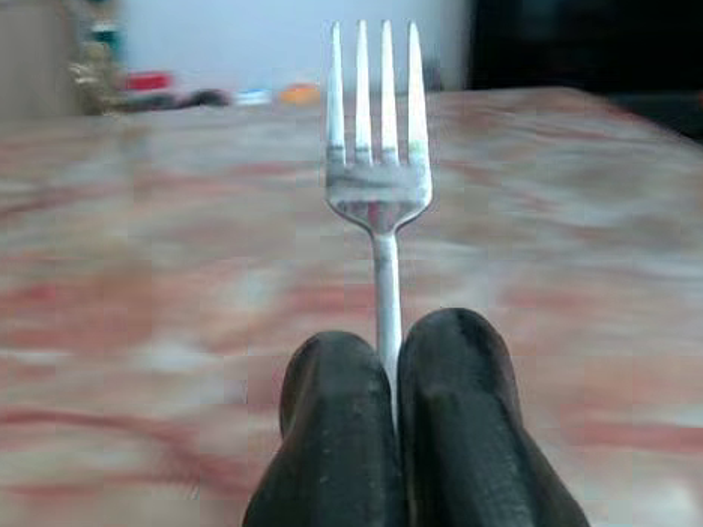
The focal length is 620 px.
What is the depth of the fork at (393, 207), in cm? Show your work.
Actual span ≈ 2.0 cm
Endpoints: (331, 207), (427, 207)
Apparent span = 427 − 331 = 96 px
Depth = focal length × actual span ÷ apparent span = 620 × 2.0 ÷ 96 = 12.9 cm
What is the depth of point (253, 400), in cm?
26.2
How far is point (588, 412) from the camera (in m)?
0.243
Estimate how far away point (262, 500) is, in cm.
6.8
